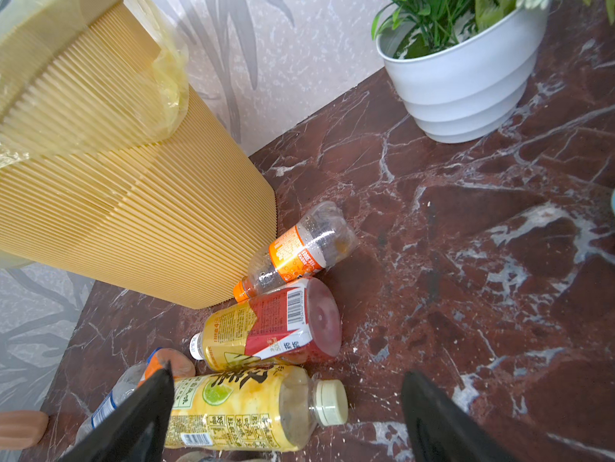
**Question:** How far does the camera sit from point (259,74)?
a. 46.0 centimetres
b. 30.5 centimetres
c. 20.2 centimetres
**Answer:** a

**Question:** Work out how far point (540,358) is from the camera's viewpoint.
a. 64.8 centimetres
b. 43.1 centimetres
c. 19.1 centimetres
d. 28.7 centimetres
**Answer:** c

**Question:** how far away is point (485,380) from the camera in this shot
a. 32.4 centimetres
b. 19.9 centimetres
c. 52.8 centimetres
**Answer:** b

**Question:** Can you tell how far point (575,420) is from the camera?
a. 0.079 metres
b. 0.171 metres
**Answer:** b

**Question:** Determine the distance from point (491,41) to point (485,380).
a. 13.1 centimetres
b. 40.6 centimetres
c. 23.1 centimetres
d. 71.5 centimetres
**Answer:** c

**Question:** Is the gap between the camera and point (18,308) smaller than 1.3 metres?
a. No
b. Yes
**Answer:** b

